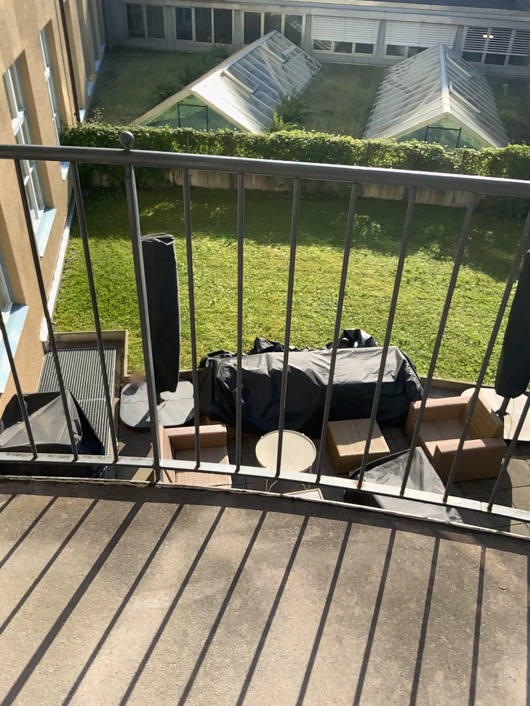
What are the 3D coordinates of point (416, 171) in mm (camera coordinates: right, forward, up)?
(327, 1284, 391)

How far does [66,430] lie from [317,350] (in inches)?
31.6

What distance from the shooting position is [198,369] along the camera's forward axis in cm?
164

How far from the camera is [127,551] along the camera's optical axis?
5.41ft

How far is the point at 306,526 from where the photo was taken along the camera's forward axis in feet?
5.71

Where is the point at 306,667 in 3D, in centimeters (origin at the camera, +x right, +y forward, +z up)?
(10, 141, -76)

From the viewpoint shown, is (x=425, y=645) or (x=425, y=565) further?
(x=425, y=565)

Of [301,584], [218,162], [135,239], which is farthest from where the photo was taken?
[301,584]

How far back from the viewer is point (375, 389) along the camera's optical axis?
1.59 metres

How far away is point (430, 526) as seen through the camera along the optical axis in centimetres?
175

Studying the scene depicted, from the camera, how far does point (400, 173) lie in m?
1.27

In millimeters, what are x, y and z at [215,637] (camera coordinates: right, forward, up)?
(-126, 1466, -710)

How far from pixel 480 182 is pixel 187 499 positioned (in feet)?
3.94

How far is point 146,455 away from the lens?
1.87m

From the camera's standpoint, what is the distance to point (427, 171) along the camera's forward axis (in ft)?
4.24

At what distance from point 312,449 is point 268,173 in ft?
2.88

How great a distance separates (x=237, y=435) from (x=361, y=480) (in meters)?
0.42

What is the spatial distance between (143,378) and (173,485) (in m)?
0.38

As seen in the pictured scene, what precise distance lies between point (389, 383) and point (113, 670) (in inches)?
38.5

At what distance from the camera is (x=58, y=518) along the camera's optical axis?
173 cm

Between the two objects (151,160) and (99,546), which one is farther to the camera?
(99,546)

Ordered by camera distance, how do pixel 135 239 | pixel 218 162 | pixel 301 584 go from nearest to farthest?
pixel 218 162 < pixel 135 239 < pixel 301 584

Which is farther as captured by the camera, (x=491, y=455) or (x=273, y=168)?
(x=491, y=455)
